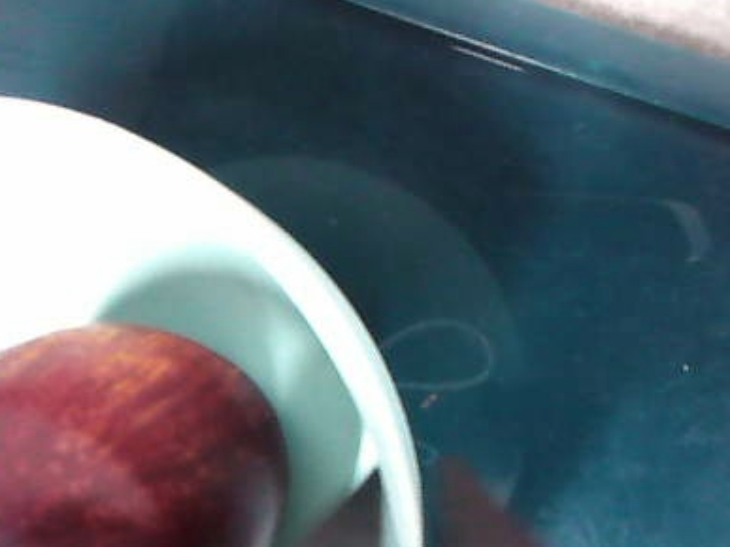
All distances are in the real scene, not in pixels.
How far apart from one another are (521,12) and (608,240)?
0.041 meters

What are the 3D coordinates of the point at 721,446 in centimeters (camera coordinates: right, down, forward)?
(6.0, 2.9, 13.9)

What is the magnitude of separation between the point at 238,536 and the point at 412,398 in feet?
0.151

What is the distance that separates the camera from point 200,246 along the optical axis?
0.130 m

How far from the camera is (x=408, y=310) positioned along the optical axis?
0.497 feet

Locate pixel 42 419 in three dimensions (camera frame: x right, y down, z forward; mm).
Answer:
(-40, 18, 108)

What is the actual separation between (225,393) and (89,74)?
0.246 ft

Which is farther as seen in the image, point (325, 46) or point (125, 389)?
point (325, 46)

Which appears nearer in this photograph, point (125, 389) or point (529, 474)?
point (125, 389)

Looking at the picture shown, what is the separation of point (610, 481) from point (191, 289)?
0.255 ft

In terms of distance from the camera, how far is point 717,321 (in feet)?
0.453

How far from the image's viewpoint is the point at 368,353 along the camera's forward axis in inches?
3.88

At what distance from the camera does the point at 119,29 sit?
162mm

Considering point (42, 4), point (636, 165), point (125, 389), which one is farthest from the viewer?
point (42, 4)

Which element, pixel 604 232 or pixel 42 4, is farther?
pixel 42 4

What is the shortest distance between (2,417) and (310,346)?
0.046 metres

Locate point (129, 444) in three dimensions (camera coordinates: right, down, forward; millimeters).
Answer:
(-29, 21, 109)

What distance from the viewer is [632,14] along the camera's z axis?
14.1 centimetres

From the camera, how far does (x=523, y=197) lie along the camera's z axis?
0.475 feet

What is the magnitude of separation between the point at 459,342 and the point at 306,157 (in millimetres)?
43

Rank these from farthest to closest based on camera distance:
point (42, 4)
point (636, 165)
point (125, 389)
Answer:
point (42, 4) > point (636, 165) > point (125, 389)

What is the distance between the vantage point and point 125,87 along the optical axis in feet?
0.533

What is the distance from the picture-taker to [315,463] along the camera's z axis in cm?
14.1
